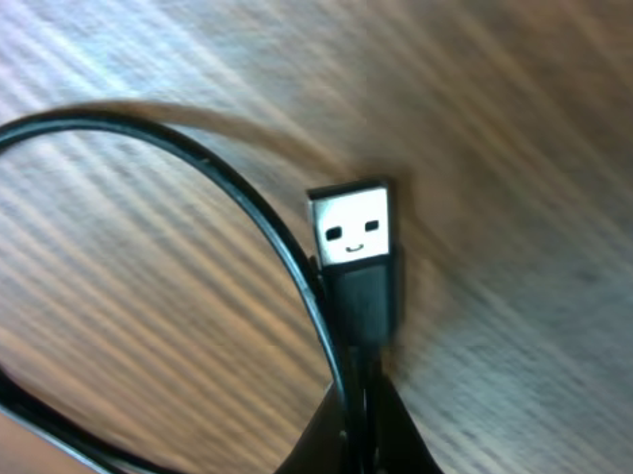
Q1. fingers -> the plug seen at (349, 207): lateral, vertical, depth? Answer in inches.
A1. left 0.1 inches / up 1.9 inches / back 0.3 inches

